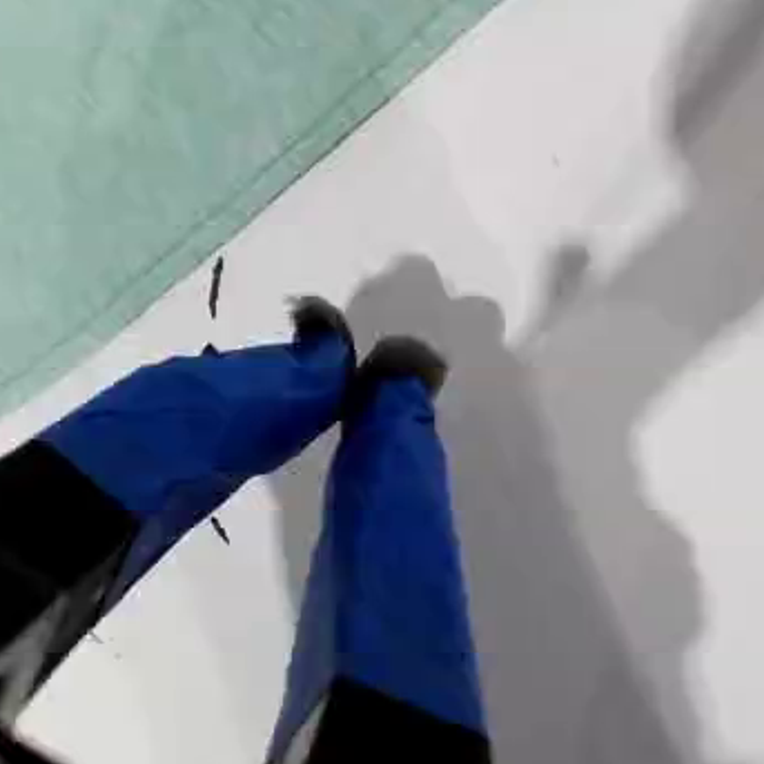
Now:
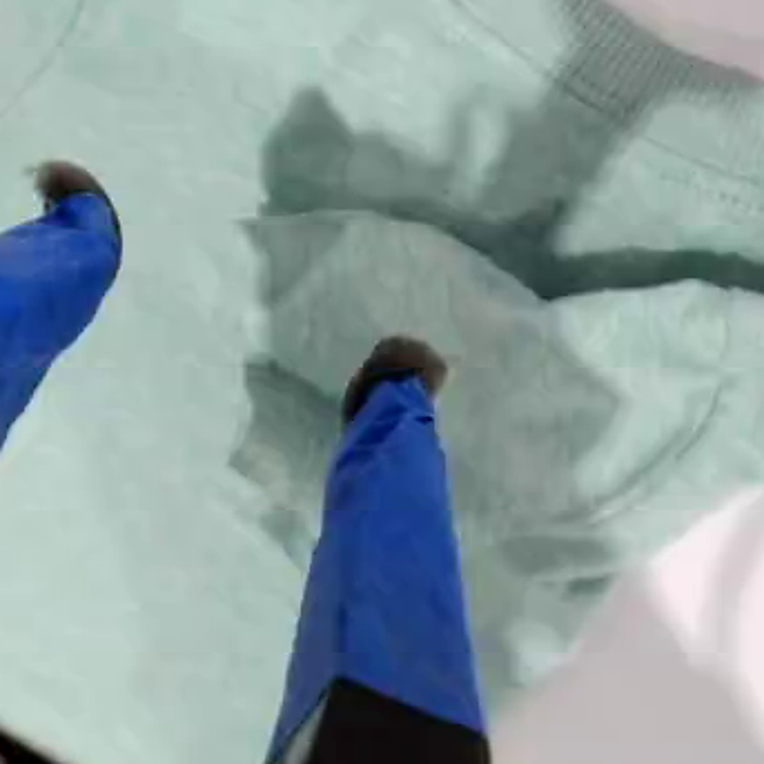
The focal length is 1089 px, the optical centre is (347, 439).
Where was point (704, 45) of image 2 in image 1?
out of view
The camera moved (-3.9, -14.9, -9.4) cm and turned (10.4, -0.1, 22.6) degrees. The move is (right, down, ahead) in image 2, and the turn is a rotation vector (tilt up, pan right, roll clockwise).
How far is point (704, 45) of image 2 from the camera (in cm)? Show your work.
In image 1: out of view, so can't triangulate
Depth ≈ 19.8 cm
